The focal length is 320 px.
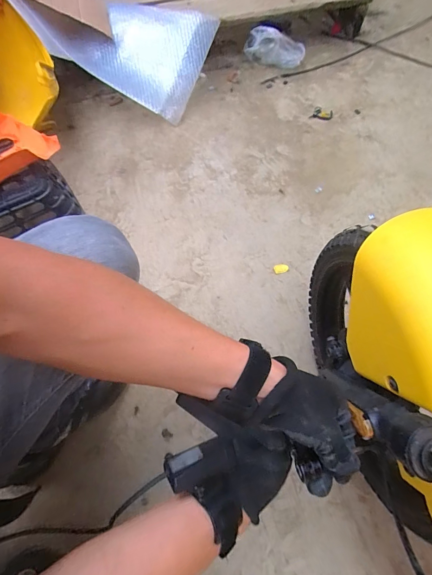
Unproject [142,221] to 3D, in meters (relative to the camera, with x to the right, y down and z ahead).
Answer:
(-0.181, -0.160, 0.792)

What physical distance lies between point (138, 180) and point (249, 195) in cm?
29.2

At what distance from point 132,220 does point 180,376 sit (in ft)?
2.013

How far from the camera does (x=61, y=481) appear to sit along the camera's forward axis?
566 millimetres

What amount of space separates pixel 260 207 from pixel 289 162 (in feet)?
0.563

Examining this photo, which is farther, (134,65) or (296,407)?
(134,65)

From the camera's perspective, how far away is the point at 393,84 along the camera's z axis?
3.190 feet

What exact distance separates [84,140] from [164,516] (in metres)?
0.929

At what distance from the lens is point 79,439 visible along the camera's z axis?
60.6 cm

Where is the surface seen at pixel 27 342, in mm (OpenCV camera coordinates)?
(-124, 36, 212)

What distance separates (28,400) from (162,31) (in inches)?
39.43

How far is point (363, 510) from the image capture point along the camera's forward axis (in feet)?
1.783

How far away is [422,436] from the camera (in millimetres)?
240

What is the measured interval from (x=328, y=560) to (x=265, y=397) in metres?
0.443

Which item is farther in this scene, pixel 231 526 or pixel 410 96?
pixel 410 96

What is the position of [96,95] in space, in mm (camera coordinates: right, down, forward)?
(-362, -583, 981)

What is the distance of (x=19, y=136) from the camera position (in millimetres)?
740

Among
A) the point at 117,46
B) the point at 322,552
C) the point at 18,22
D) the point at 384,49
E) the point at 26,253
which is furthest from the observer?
the point at 384,49

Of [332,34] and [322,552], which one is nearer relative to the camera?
[322,552]

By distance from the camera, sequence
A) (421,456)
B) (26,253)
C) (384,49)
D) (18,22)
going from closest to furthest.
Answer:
(26,253), (421,456), (18,22), (384,49)

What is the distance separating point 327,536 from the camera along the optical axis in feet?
1.742

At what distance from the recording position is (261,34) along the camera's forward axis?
91.6cm

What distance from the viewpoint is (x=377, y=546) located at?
0.524 metres
